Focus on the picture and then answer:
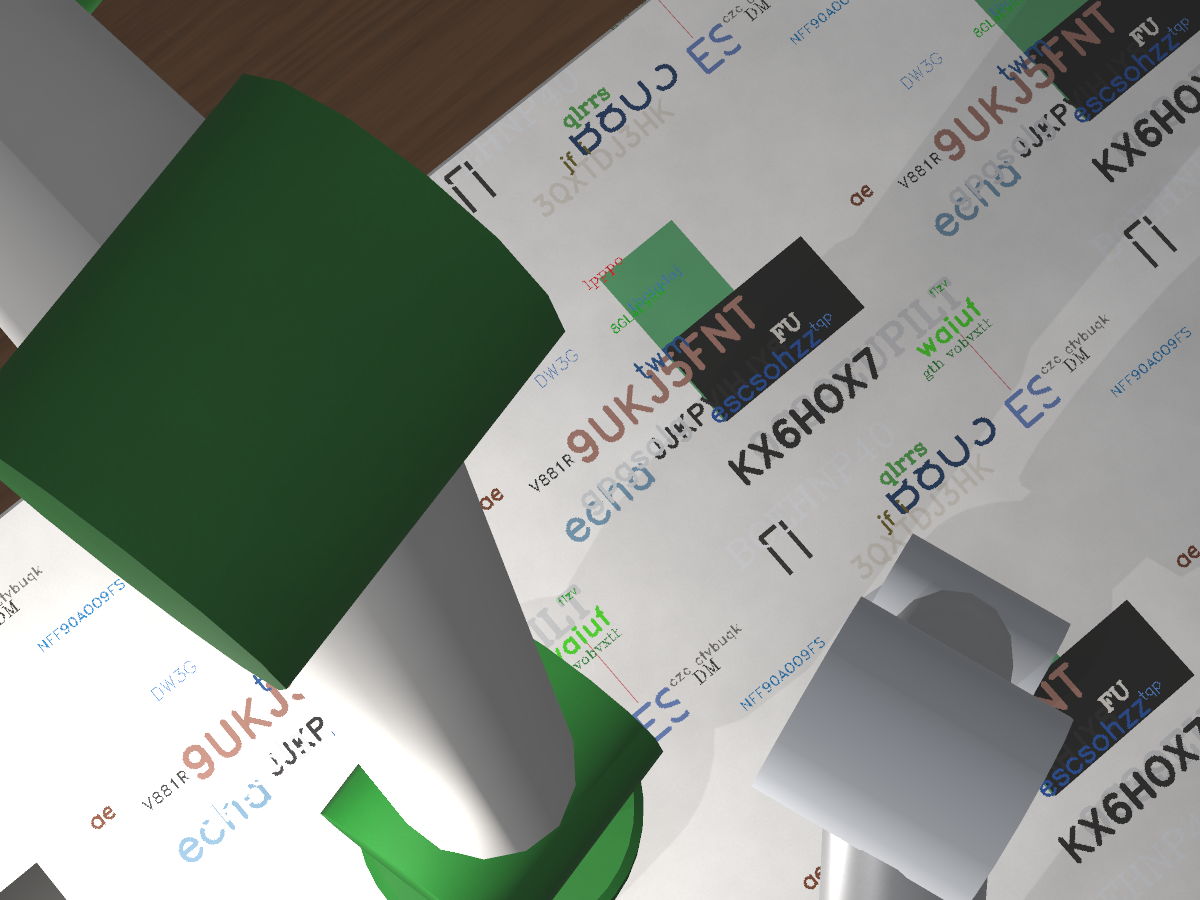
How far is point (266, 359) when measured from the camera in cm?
61.6

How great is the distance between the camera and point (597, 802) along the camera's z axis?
1.149 meters

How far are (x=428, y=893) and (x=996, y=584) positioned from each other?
256 mm

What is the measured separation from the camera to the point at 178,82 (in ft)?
6.726

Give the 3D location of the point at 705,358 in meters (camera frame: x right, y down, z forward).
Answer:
(0.047, -0.041, 1.336)

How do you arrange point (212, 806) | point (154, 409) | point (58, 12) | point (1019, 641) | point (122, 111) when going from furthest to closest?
point (212, 806) > point (1019, 641) > point (58, 12) > point (122, 111) > point (154, 409)

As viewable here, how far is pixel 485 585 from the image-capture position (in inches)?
31.89

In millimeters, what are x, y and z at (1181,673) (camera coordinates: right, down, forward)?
(252, 97, 1304)

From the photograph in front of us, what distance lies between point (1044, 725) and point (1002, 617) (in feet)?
1.010

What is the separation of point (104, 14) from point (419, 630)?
1.364 m

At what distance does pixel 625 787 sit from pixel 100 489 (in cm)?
57.6

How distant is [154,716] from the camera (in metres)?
1.300

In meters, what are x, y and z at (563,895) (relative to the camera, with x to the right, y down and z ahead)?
(-0.015, 0.184, 1.248)

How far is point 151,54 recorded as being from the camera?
2055mm

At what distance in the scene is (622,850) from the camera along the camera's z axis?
4.109 ft

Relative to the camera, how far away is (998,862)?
1.286 metres

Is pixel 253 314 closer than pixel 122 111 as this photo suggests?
Yes

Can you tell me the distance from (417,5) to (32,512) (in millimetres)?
822

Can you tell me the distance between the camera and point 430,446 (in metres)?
0.639

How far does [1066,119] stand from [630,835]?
0.383 m

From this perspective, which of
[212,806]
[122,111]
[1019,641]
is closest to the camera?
[122,111]

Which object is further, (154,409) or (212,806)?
(212,806)

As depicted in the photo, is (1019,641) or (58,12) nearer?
(58,12)
